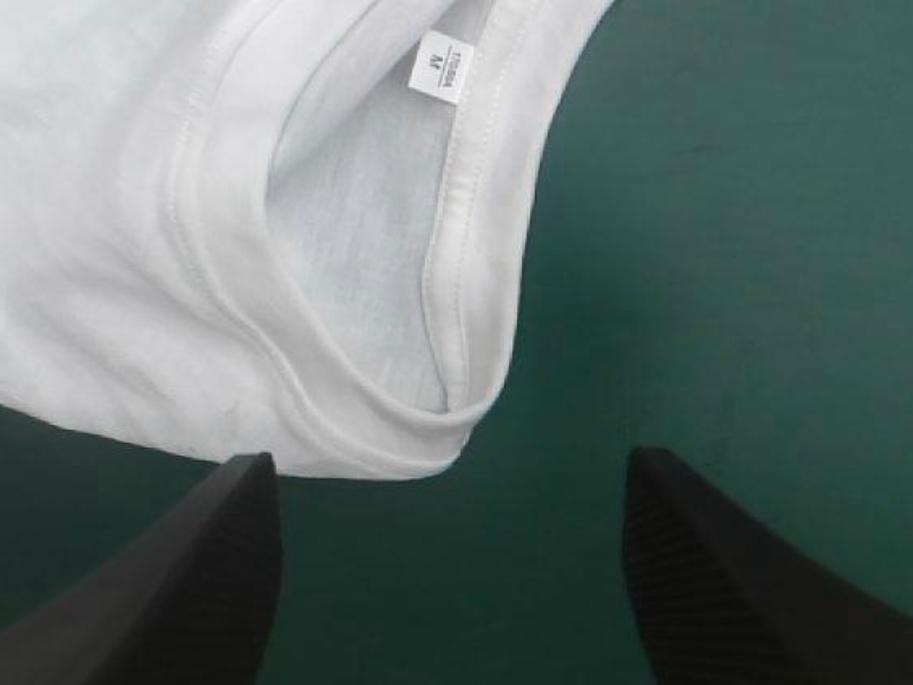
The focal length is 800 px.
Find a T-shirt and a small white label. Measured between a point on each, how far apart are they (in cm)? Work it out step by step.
T-shirt: at (228, 178), depth ≈ 22.0 cm
Small white label: at (440, 70), depth ≈ 21.1 cm
Offset across the image ≈ 6.4 cm
Depth offset = 22.0 − 21.1 = 0.9 cm
Straight-line distance = √(offset across the image² + depth offset²) = √(6.4² + 0.9²) = 6.5 cm
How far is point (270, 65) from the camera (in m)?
0.21
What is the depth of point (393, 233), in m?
0.22
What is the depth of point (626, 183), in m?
0.22
